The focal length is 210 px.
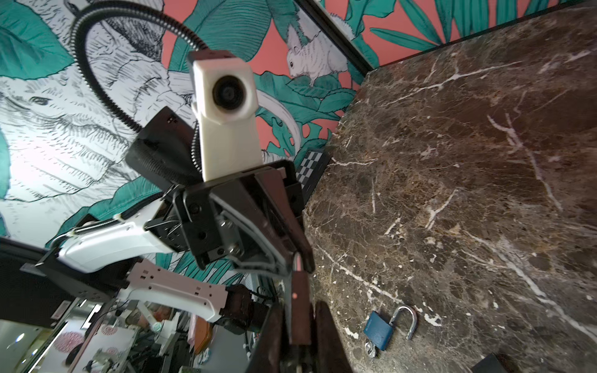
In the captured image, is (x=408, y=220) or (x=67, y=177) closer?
(x=408, y=220)

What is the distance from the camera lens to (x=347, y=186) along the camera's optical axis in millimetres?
544

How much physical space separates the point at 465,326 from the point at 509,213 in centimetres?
13.9

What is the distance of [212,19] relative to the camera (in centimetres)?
59.5

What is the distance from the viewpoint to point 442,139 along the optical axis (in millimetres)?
376

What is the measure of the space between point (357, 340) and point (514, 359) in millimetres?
192

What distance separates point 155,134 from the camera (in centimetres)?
19.1

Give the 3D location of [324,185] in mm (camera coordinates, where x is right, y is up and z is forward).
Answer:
(86, 23, 639)

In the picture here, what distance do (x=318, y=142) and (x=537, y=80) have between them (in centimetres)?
56.2

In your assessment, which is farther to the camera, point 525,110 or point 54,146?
point 54,146

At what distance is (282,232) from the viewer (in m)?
0.126

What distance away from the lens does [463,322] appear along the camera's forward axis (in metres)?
0.247

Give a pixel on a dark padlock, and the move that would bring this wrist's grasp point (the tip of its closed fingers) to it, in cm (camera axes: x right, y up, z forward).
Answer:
(298, 291), offset (0.2, 1.4, -1.0)

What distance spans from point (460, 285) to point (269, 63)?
70.9 cm

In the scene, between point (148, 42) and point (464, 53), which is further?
point (148, 42)

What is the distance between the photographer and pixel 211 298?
45.1 centimetres

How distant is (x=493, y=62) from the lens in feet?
1.188

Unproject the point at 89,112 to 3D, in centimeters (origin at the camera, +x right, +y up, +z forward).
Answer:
(-55.3, 20.5, 55.9)
